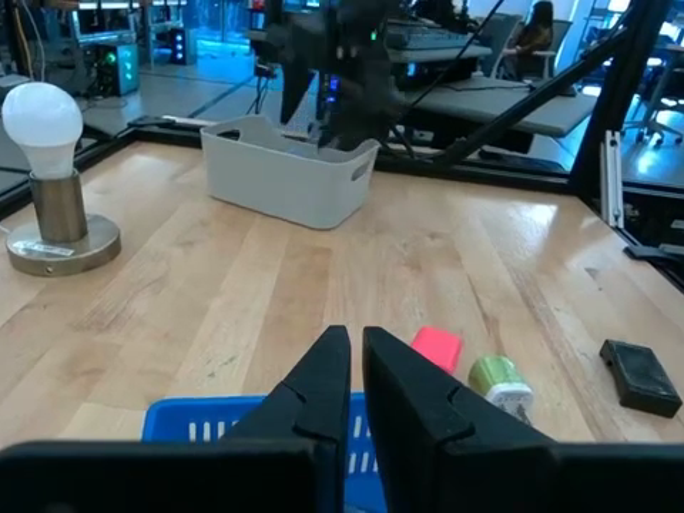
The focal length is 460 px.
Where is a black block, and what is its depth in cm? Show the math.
Pixel: (647, 394)
Opposite edges: (620, 342), (656, 413)
Span in the image = sqrt((656 - 620)^2 + (413 - 342)^2) = 80 px
Actual span: about 6.0 cm
Distance = focal length * actual span / span in the image = 460 * 6.0 / 80 = 34.5 cm
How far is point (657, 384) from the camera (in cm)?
33.0
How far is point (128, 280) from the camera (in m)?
0.41
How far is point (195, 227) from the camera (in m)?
0.52
